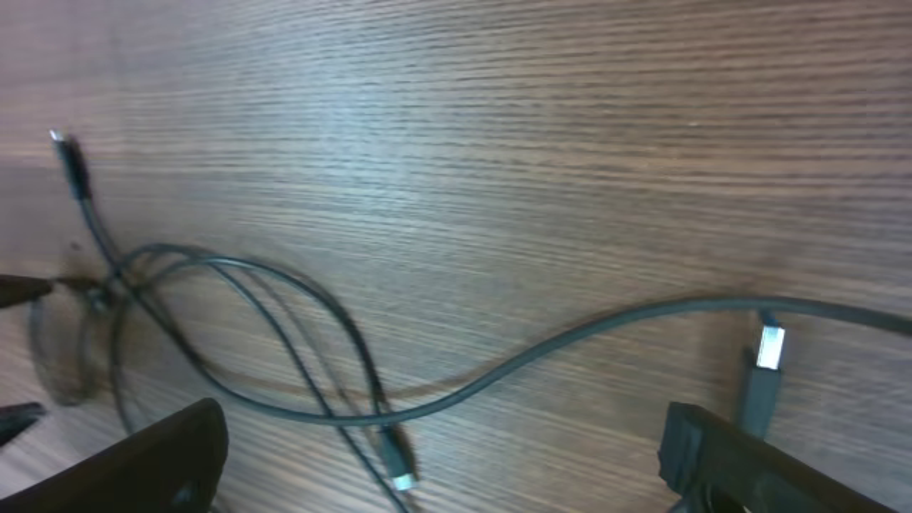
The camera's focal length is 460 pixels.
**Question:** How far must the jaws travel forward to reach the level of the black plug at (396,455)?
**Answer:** 7.3 centimetres

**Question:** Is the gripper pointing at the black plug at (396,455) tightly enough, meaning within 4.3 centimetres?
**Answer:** no

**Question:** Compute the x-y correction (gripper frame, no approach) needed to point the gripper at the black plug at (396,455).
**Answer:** 2.4 centimetres left, 9.0 centimetres down

